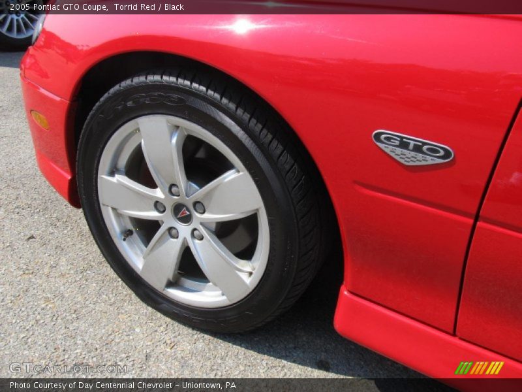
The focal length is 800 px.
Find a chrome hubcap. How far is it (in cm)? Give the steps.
Pixel: (183, 212)
Edge pixels: (124, 125), (243, 298)
Apparent size = √((243 − 124)² + (298 − 125)²) = 210 px
Real size ≈ 48.4 cm
Distance = focal length × real size ÷ apparent size = 800 × 48.4 ÷ 210 = 184.4 cm
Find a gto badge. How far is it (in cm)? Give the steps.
Pixel: (412, 149)
Edge pixels: (373, 138), (452, 159)
Apparent size = √((452 − 373)² + (159 − 138)²) = 82 px
Real size ≈ 15.0 cm
Distance = focal length × real size ÷ apparent size = 800 × 15.0 ÷ 82 = 146.3 cm
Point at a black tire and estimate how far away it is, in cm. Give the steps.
Pixel: (263, 165)
Edge pixels: (134, 77), (302, 293)
Apparent size = √((302 − 134)² + (293 − 77)²) = 274 px
Real size ≈ 58.3 cm
Distance = focal length × real size ÷ apparent size = 800 × 58.3 ÷ 274 = 170.2 cm
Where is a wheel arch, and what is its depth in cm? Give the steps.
Pixel: (163, 61)
Edge pixels: (85, 72), (320, 170)
Apparent size = √((320 − 85)² + (170 − 72)²) = 255 px
Real size ≈ 60.1 cm
Distance = focal length × real size ÷ apparent size = 800 × 60.1 ÷ 255 = 188.5 cm
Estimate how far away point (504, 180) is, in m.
1.409
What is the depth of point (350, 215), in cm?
159.6
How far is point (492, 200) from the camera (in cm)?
142.9
